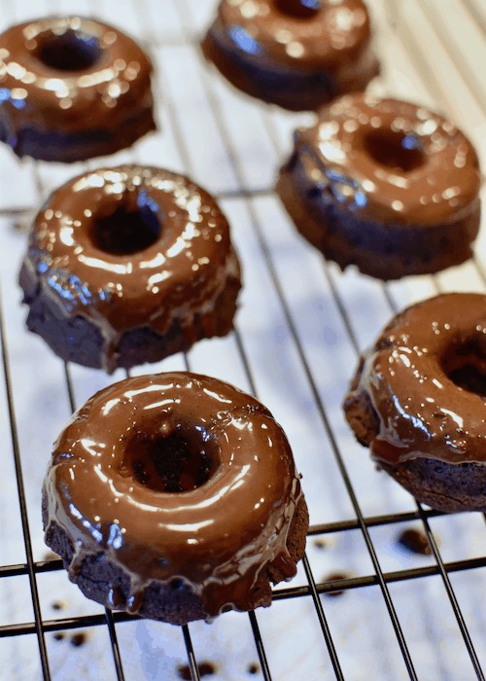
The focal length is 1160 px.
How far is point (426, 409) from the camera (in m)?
0.361
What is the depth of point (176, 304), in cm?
38.5
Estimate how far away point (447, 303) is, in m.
0.394
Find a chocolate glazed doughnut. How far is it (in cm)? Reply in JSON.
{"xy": [175, 499], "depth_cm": 33.0}
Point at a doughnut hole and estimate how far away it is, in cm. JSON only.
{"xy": [169, 462], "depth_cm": 36.2}
